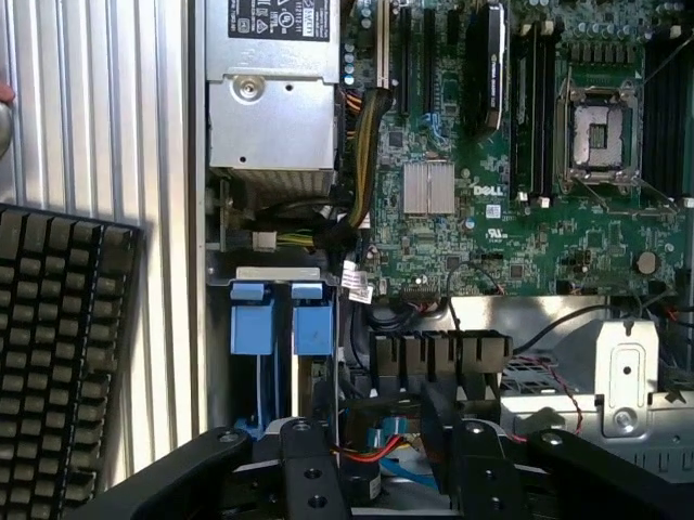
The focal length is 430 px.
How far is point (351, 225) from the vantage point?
0.975ft

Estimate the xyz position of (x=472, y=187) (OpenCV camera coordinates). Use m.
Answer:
(0.111, -0.068, 0.375)

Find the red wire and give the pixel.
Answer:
[372, 457]

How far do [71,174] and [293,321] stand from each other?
278mm

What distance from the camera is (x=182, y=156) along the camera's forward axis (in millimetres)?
378

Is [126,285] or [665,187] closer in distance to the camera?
[126,285]

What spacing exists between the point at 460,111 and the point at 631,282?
224mm

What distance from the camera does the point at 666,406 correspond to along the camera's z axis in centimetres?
31.1

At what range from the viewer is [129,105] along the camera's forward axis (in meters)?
0.37

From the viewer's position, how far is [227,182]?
24.4cm

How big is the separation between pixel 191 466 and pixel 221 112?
17.6cm

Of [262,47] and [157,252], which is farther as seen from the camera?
[157,252]

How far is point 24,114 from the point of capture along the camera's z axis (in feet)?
1.20

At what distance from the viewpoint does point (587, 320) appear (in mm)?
394

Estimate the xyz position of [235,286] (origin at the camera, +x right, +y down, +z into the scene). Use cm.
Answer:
(-5.9, 1.2, 22.8)

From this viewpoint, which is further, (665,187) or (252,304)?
(665,187)

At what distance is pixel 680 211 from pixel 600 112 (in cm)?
12.1

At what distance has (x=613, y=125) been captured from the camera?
380 mm
